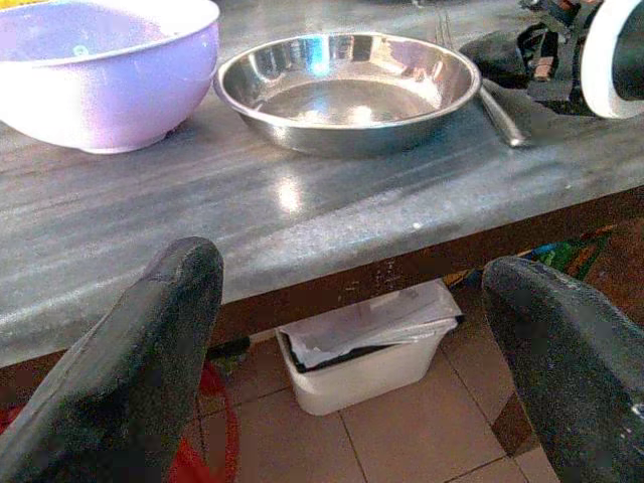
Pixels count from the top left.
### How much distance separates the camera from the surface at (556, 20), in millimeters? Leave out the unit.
214

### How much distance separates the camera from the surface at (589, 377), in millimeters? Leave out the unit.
65

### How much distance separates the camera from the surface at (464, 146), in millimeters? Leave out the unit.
232

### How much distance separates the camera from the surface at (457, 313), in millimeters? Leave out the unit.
700

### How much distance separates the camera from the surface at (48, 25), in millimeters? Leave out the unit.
247

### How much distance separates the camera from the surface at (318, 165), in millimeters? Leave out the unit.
222

